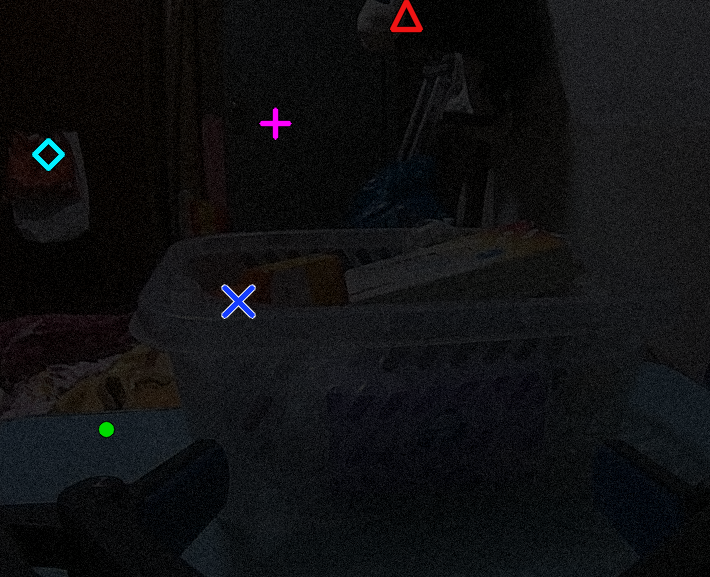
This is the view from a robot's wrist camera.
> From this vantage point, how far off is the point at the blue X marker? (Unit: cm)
33
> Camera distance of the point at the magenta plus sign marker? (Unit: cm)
268
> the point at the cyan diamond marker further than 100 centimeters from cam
Yes.
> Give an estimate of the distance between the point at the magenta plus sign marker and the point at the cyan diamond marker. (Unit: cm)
102
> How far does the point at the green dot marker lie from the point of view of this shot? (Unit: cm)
42
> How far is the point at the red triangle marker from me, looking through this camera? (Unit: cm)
130
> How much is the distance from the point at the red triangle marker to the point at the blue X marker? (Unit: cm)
118
